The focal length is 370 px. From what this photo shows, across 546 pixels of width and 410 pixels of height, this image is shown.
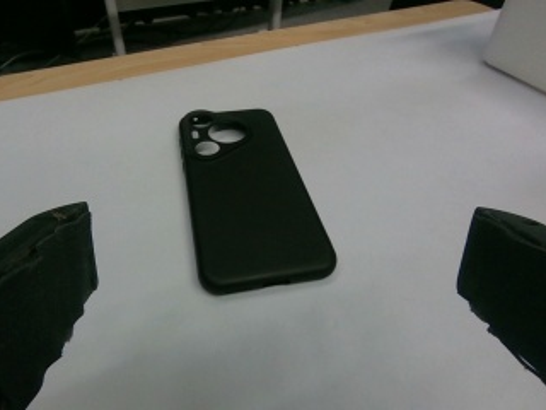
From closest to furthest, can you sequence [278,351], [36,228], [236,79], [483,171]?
[36,228]
[278,351]
[483,171]
[236,79]

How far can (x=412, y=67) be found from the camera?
0.41 meters

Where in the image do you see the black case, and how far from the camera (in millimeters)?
(251, 197), 235 millimeters

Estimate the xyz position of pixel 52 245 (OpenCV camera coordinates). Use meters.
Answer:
(-0.043, 0.008, 0.068)

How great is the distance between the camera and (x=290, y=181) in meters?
0.25

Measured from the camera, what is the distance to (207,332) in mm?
182

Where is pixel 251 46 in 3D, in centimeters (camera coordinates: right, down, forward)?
(-2.7, -19.8, 46.3)

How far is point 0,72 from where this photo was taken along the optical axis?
4.971 ft

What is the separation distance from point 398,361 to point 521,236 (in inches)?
4.91

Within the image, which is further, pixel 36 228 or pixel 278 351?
pixel 278 351

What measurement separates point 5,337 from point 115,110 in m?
0.29

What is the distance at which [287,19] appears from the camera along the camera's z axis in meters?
2.14

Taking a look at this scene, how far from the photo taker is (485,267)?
86mm

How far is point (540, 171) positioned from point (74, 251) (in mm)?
330

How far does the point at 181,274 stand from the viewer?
0.20 meters

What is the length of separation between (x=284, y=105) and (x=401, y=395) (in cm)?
24.4

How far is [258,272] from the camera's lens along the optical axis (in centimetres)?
19.8

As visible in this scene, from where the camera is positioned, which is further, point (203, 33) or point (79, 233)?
point (203, 33)
